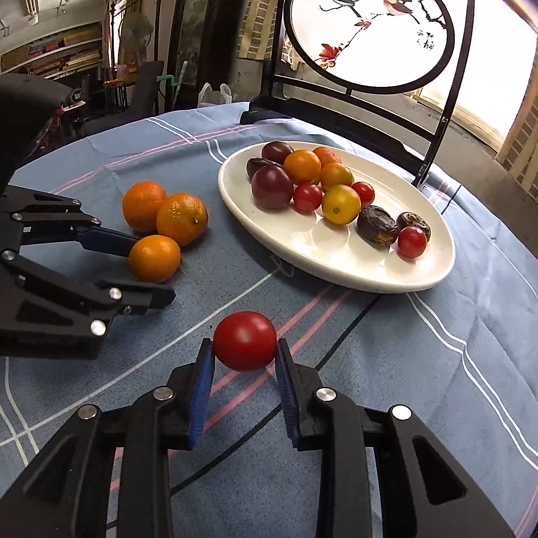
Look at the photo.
Query: Interpolating halfway from the yellow fruit at [341, 202] toward the red tomato at [244, 339], is the new point to the left or right of where you started?
Result: left
Query: Calling sorted(objects, key=lambda o: o.y) on pixel coordinates with y pointing down, which is first, the red tomato at [244, 339] or the yellow fruit at [341, 202]?
Result: the yellow fruit
Query: Listing the red tomato at [244, 339] and the yellow fruit at [341, 202] by position from left to right, someone accidentally reversed the order. Which ended up last, the red tomato at [244, 339] or the yellow fruit at [341, 202]?
Result: the red tomato
